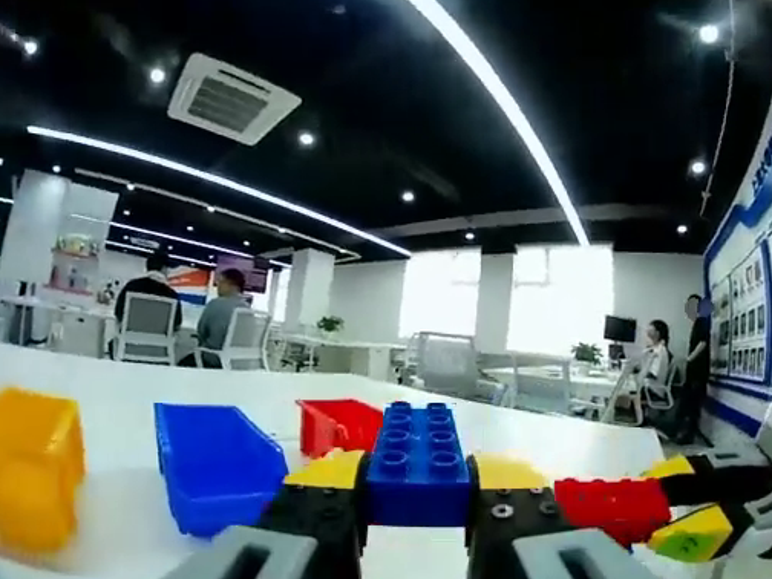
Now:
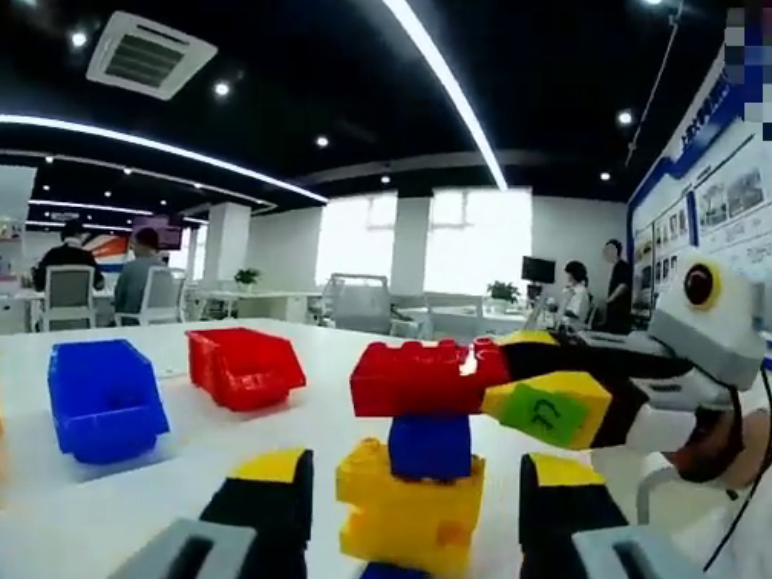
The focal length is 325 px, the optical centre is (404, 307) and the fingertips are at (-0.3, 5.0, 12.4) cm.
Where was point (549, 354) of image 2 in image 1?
[690, 476]
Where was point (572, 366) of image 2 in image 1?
[706, 497]
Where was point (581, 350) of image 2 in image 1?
[709, 473]
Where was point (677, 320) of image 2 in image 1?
out of view
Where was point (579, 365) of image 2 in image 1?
[710, 493]
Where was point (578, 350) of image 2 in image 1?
[707, 474]
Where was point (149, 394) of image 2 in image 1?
[272, 478]
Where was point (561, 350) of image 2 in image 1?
[696, 476]
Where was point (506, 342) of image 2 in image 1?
[661, 475]
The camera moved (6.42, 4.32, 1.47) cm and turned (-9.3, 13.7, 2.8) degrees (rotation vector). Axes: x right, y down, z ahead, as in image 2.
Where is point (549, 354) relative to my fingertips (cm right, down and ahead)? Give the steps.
Same point in image 1: (690, 476)
Lens distortion: too large to triangulate
Depth by eye: about 14.6 cm
Right of the camera: about 7.0 cm
Down from the camera: about 2.3 cm
From the fingertips = (right, down, depth) - fingertips = (7.0, 2.3, 14.6) - (-0.3, 5.0, 12.4) = (7.3, -2.7, 2.2) cm
Between the fingers? no
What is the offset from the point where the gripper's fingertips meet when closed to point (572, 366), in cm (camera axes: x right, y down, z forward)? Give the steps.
Same point in image 1: (706, 497)
Lens distortion: too large to triangulate
Depth by eye: about 14.5 cm
Right of the camera: about 8.4 cm
Down from the camera: about 3.0 cm
From the fingertips = (right, down, depth) - fingertips = (8.4, 3.0, 14.5) - (-0.3, 5.0, 12.4) = (8.7, -2.0, 2.1) cm
Between the fingers? no
